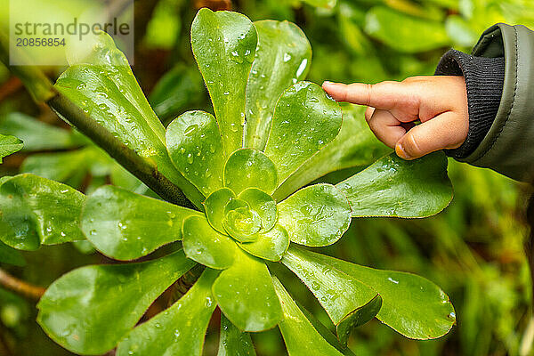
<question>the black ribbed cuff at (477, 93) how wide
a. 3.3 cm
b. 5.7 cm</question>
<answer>b.</answer>
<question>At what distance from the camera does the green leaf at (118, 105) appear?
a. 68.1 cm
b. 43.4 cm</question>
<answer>b.</answer>
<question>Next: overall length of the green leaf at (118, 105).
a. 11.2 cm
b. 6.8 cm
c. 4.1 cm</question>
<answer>a.</answer>
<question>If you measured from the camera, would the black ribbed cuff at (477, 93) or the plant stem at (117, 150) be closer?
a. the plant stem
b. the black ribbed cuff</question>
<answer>a.</answer>
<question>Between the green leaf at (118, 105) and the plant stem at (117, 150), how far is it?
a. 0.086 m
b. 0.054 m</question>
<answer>b.</answer>
